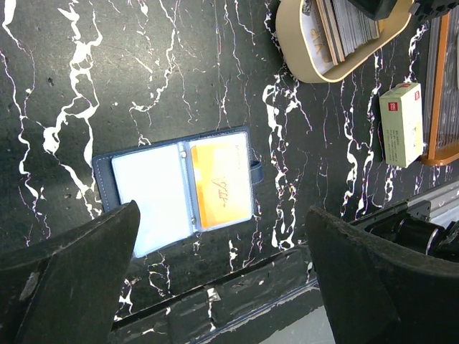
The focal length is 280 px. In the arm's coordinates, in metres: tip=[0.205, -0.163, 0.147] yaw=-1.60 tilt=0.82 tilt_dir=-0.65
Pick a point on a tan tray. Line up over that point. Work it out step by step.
Tan tray: at (289, 24)
Going straight down, the gripper lands at: (150, 168)
Gap right in the image ~ 0.137 m
Gap up in the image ~ 0.132 m
Image right, in the arm's axes = (cos(yaw), sin(yaw)) = (cos(-1.60), sin(-1.60)) = (-0.029, -1.000)
Image up, in the arm's axes = (-sin(yaw), cos(yaw)) = (1.000, -0.029)
Move = gap right * image right + gap up * image up = 0.137 * (-0.029, -1.000) + 0.132 * (1.000, -0.029) = (0.128, -0.141) m
New position = tip + move = (0.205, -0.163) + (0.128, -0.141) = (0.333, -0.304) m
Length of the move = sqrt(0.128**2 + (-0.141)**2) = 0.190 m
Already lined up (within 0.02 m)? 0.190 >= 0.02, so no
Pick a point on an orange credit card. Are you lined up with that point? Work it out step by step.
Orange credit card: at (220, 163)
Going straight down, the gripper lands at: (150, 168)
Gap right in the image ~ 0.068 m
Gap up in the image ~ -0.001 m
Image right, in the arm's axes = (cos(yaw), sin(yaw)) = (cos(-1.60), sin(-1.60)) = (-0.029, -1.000)
Image up, in the arm's axes = (-sin(yaw), cos(yaw)) = (1.000, -0.029)
Move = gap right * image right + gap up * image up = 0.068 * (-0.029, -1.000) + (-0.001) * (1.000, -0.029) = (-0.003, -0.068) m
New position = tip + move = (0.205, -0.163) + (-0.003, -0.068) = (0.202, -0.231) m
Length of the move = sqrt((-0.003)**2 + (-0.068)**2) = 0.068 m
Lined up (within 0.02 m)? 0.068 >= 0.02, so no
